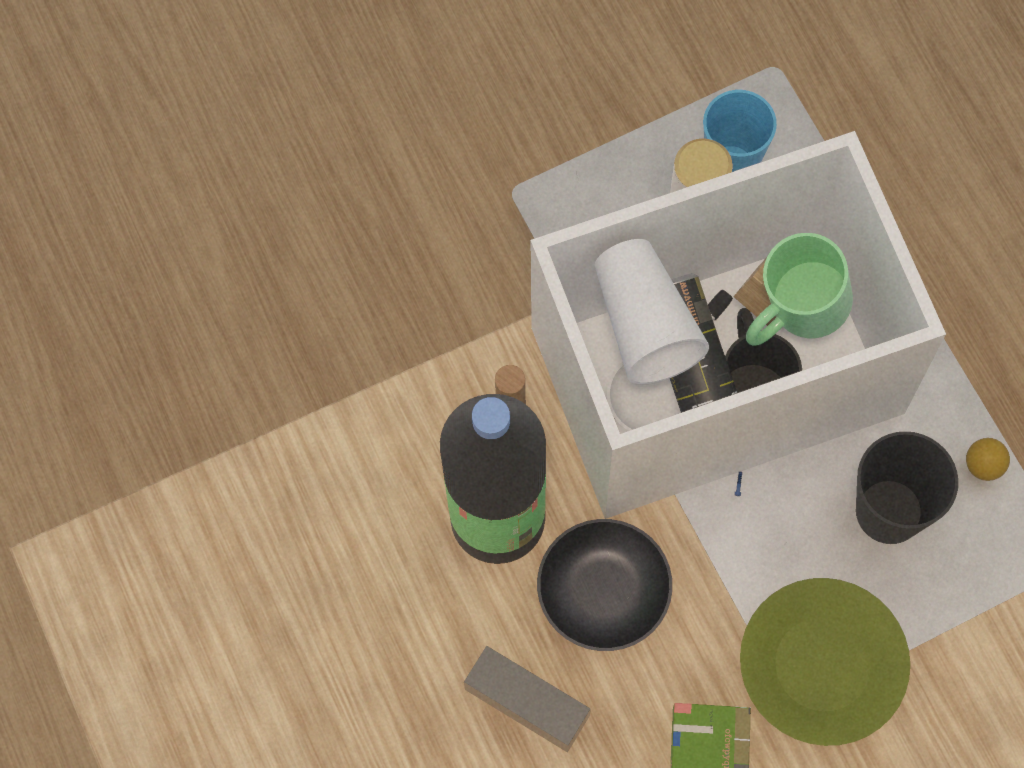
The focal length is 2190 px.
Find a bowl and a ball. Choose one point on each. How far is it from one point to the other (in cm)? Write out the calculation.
Bowl: at (604, 585), depth ~ 200.2 cm
Ball: at (987, 459), depth ~ 199.8 cm
Difference in the image plane ~ 36.8 cm
Depth difference = 200.2 - 199.8 = 0.4 cm
Total distance = sqrt(difference in the image plane**2 + depth difference**2) = sqrt(36.8**2 + 0.4**2) = 36.8 cm
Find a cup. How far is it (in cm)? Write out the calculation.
Location: (904, 486)
Opposite edges: (907, 431), (907, 539)
Size in pixels = 539 - 431 = 108 px
True size ~ 9.6 cm
Distance from the camera = focal length * true size / size in pixels = 2190 * 9.6 / 108 = 194.7 cm
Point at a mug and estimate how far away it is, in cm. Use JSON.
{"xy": [804, 287], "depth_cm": 196.4}
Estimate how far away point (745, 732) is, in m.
1.933
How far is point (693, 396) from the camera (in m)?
1.930
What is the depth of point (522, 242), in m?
3.037
